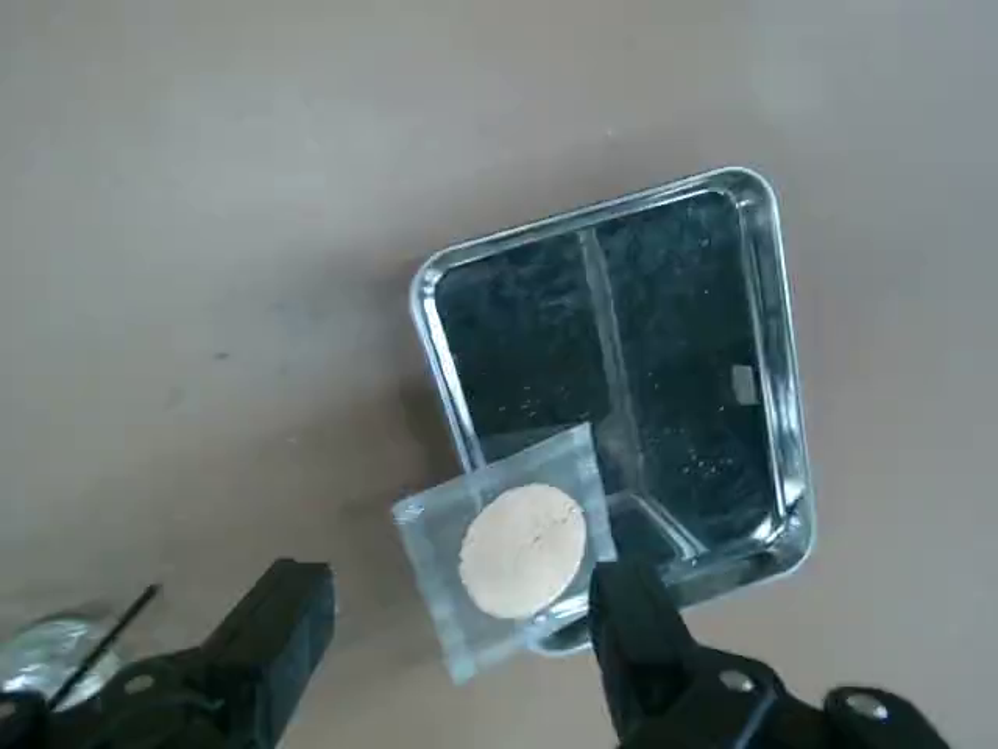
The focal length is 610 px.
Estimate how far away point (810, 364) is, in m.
0.38
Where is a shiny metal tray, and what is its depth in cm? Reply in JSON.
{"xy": [629, 315], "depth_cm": 35.0}
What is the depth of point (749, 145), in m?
0.33
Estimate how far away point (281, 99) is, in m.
0.29
